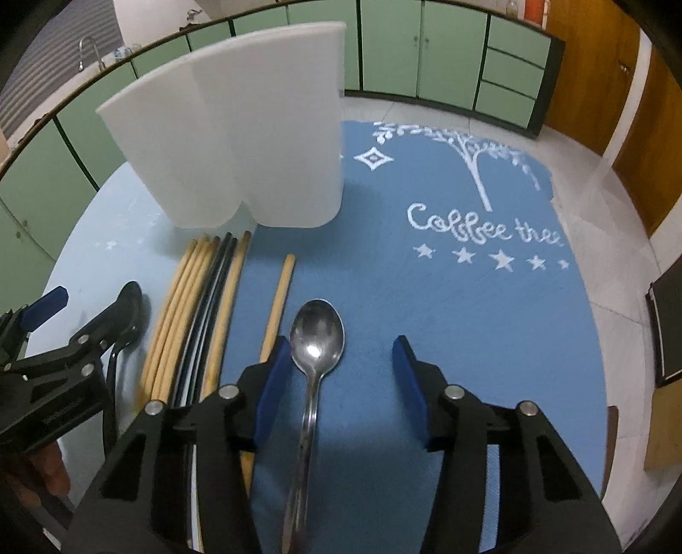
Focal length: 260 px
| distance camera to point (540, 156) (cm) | 108.6 |
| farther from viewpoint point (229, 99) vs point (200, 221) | point (200, 221) |
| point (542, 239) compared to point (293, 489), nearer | point (293, 489) |
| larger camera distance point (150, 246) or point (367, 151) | point (367, 151) |
